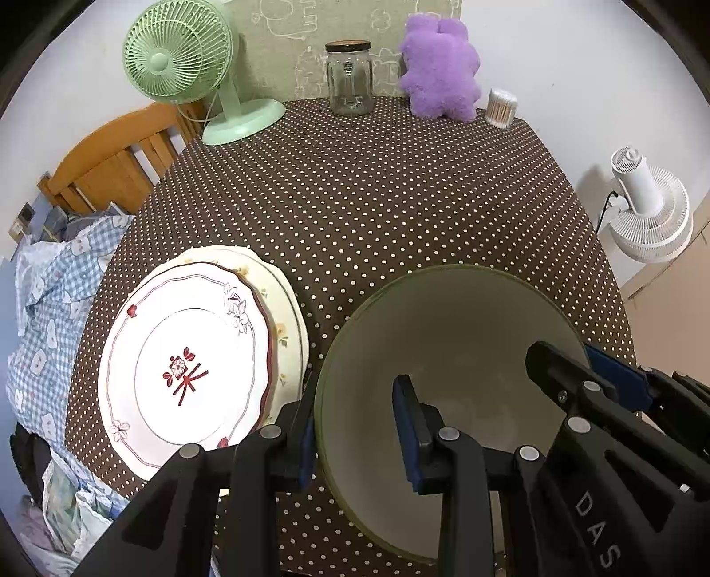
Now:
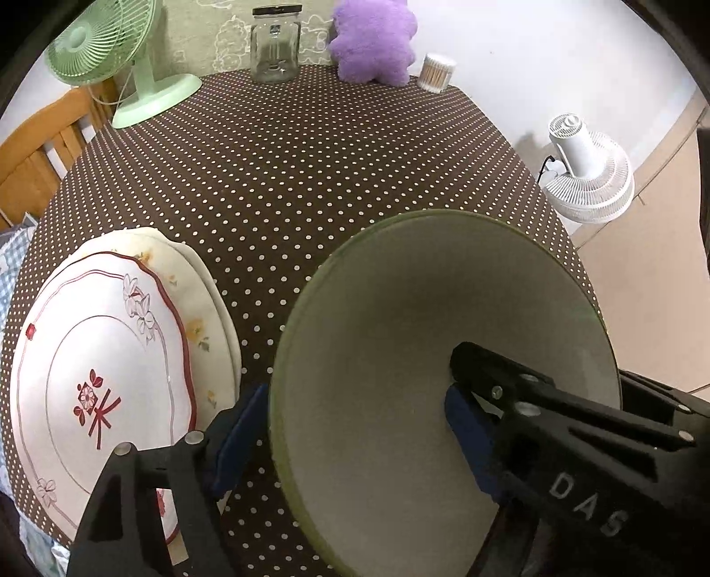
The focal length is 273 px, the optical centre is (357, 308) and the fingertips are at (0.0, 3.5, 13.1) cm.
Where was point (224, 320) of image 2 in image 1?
[300, 326]
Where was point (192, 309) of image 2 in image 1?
[277, 315]
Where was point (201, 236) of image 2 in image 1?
[287, 258]
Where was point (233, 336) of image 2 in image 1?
[305, 339]
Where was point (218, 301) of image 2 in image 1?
[297, 311]
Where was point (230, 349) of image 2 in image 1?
[302, 347]
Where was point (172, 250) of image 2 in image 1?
[264, 269]
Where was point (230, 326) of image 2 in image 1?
[304, 331]
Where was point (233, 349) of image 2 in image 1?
[304, 348]
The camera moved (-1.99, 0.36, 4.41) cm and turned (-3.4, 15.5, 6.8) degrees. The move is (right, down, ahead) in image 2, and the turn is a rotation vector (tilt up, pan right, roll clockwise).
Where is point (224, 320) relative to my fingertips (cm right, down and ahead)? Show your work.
Match in image 1: (300, 326)
Lens distortion: small
With the camera's turn undone = (300, 326) rotated by (3.4, -15.5, -6.8) degrees = (219, 323)
Parallax in x = 219 - 224 = -5 px, too small to triangulate
Depth: about 11.9 cm
Right of the camera: about -6.3 cm
Down from the camera: about 0.5 cm
From the fingertips = (right, down, depth) - fingertips = (-6.3, 0.5, 11.9) - (0.0, 3.5, 13.1) = (-6.3, -3.0, -1.2) cm
Between the fingers? no
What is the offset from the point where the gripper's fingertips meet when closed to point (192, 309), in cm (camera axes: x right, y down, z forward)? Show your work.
Match in image 1: (277, 315)
Lens distortion: too large to triangulate
Depth: about 11.3 cm
Right of the camera: about -7.9 cm
Down from the camera: about 0.0 cm
From the fingertips = (right, down, depth) - fingertips = (-7.9, 0.0, 11.3) - (0.0, 3.5, 13.1) = (-7.9, -3.5, -1.8) cm
Between the fingers? no
